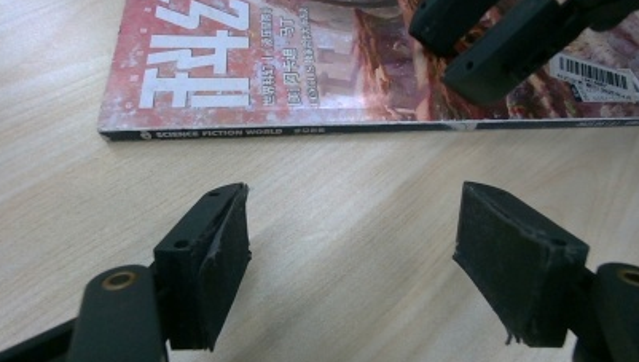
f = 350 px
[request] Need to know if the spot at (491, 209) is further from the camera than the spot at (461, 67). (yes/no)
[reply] no
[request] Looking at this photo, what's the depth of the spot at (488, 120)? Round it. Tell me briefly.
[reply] It's roughly 14 cm from the lens.
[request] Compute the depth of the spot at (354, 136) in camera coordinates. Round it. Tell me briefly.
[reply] About 14 cm.
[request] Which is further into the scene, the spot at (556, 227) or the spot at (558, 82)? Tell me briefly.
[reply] The spot at (558, 82) lies farther out.
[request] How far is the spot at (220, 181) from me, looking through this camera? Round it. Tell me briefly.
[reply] It's about 13 cm away.
